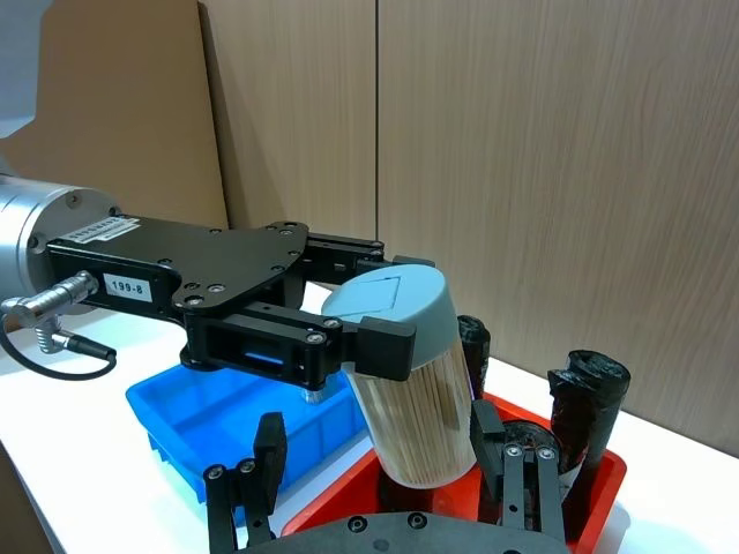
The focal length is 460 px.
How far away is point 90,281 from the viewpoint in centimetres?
17.4

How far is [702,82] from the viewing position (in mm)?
397

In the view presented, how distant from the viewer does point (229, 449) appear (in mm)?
487

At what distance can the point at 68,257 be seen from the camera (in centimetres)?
17.6

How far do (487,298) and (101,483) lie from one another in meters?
0.495

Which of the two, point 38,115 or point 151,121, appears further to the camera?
point 151,121

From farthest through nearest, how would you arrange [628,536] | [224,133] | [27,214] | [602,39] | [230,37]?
[224,133] > [230,37] > [602,39] > [628,536] > [27,214]

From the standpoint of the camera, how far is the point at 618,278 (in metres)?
0.497

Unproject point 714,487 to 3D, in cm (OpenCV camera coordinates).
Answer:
(34.0, 20.6, 44.3)

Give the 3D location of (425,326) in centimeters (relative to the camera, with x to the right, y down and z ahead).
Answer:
(2.0, 1.7, 15.6)

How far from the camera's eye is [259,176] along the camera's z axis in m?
0.864

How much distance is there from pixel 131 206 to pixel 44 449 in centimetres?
45.8

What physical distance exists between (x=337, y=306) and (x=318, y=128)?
611 mm

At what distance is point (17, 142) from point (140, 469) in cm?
52.5

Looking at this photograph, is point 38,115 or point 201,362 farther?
point 38,115

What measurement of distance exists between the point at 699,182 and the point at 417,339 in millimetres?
411

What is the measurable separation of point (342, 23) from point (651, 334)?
1.825 feet

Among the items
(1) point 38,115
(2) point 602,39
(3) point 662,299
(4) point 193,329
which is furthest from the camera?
(1) point 38,115

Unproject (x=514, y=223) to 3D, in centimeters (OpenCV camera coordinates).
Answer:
(18.1, -6.7, 55.9)

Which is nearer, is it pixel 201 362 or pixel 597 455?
pixel 201 362

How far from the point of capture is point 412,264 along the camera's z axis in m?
0.190

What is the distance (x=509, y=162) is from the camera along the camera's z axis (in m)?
0.538

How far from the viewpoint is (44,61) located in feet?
2.161
